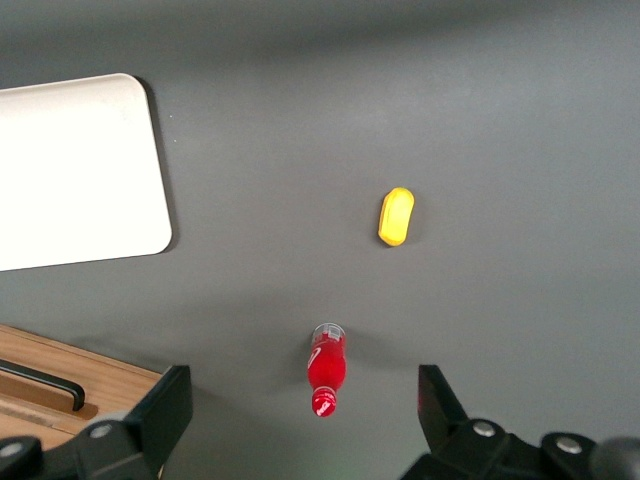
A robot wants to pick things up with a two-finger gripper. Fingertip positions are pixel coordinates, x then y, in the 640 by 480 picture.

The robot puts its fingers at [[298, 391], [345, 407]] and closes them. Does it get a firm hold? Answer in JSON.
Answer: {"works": true}

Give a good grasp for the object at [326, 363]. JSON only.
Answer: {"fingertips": [[303, 381], [348, 397]]}

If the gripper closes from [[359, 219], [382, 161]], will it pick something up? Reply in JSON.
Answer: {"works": false, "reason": "misses"}

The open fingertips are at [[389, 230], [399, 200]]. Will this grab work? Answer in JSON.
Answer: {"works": false, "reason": "too_narrow"}

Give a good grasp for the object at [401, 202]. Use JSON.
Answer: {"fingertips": [[373, 211], [412, 219]]}

